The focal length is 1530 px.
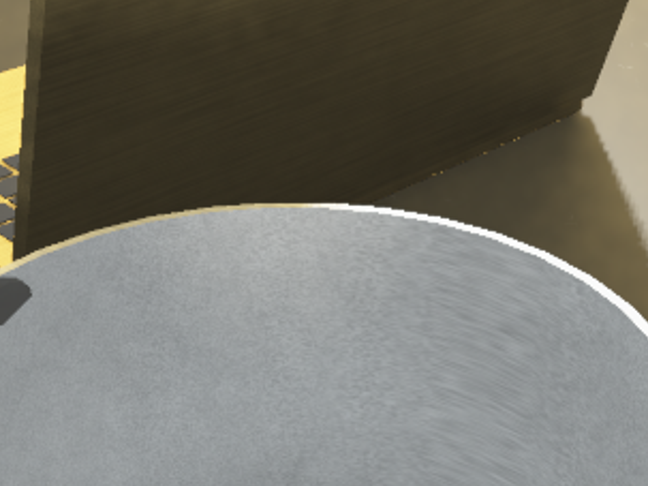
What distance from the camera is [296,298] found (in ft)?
1.51

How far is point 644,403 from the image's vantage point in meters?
0.39

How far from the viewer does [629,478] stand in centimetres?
40.4

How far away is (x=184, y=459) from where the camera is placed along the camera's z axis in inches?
18.97

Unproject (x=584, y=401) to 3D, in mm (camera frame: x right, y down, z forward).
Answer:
(72, 44, 420)

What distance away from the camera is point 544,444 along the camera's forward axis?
1.449 feet

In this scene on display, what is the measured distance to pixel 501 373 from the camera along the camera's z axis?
445 millimetres

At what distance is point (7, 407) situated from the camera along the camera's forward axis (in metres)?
0.43

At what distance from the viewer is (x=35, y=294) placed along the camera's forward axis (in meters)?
0.43

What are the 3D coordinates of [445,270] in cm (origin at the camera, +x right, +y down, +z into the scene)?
(3.5, 0.8, 44.3)

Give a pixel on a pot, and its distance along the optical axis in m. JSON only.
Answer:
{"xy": [242, 478], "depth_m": 0.491}
